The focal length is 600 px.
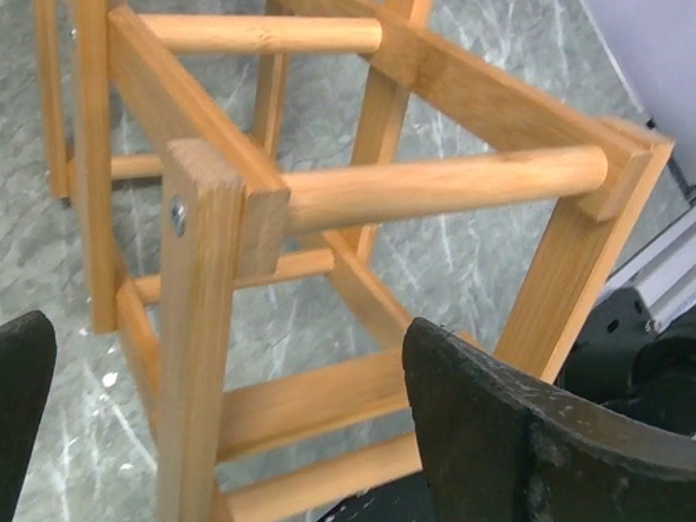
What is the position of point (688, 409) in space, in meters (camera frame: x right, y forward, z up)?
(0.180, 0.352, -0.079)

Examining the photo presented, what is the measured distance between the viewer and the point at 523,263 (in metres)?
0.472

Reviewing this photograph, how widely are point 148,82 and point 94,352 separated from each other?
203mm

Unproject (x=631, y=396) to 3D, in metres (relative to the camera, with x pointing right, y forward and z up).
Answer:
(0.167, 0.387, -0.081)

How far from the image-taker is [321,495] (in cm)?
18.4

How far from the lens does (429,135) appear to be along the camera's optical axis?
0.449 m

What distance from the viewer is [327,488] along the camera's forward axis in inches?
7.30

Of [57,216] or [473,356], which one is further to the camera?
[57,216]

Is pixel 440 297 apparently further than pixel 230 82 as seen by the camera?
Yes

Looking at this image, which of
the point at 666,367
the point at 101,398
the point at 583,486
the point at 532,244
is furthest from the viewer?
the point at 532,244

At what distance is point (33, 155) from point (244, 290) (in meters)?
0.141

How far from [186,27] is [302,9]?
108 mm

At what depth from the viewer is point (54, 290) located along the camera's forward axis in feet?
0.973

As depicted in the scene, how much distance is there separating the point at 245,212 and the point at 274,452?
26.9 cm

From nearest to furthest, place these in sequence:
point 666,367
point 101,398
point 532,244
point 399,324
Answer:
point 399,324 < point 101,398 < point 666,367 < point 532,244

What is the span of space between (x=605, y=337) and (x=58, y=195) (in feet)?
1.321

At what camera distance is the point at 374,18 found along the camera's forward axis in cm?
22.8

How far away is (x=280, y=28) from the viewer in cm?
20.0

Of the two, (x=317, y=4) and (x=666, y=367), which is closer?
(x=317, y=4)

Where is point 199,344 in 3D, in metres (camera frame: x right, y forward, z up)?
(-0.030, 0.116, -0.017)

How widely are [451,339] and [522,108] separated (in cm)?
8.8

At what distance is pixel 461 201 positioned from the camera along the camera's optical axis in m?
0.137

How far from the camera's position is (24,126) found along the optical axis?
0.991 ft
